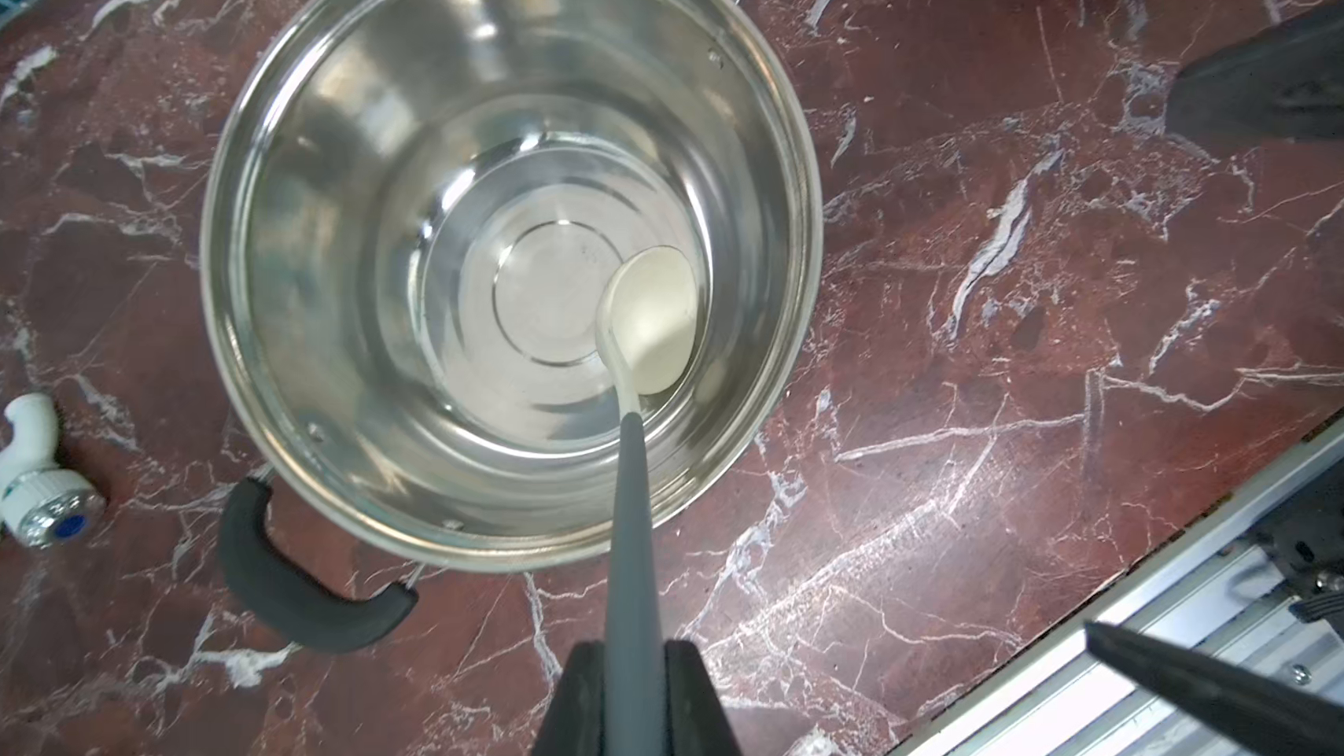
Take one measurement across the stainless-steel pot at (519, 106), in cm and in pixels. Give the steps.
Actual size ≈ 25.7 cm
Edges: (202, 242), (820, 242)
Size in pixels = 820 - 202 = 618 px
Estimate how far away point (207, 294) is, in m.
0.22
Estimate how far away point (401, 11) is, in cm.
24.6
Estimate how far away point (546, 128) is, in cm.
31.8
